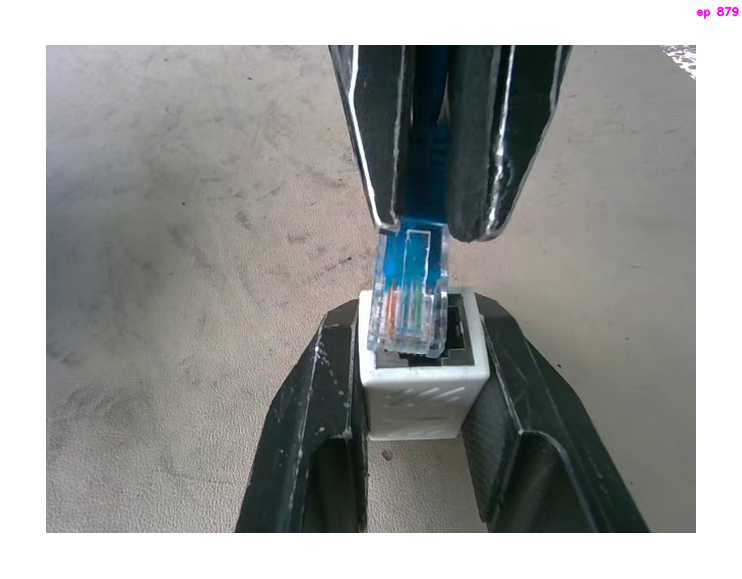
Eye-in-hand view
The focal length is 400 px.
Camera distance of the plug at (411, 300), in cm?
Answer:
6.8 centimetres.
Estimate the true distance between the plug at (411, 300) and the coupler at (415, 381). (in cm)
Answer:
1.4 centimetres.
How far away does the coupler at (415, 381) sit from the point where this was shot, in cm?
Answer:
6.8 centimetres.
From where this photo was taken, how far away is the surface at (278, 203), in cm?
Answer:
12.2 centimetres.
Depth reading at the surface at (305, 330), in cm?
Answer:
9.8 centimetres.
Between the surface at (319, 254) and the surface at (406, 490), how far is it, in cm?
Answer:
6.4 centimetres.
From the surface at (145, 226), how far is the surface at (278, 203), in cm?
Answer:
3.8 centimetres.
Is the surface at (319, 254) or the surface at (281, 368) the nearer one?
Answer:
The surface at (281, 368).
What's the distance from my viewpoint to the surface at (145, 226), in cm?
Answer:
11.4 centimetres.
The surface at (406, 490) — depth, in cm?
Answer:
7.6 centimetres.
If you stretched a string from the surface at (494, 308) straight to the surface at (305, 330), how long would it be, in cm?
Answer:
4.4 centimetres.
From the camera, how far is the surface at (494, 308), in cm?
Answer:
8.5 centimetres.
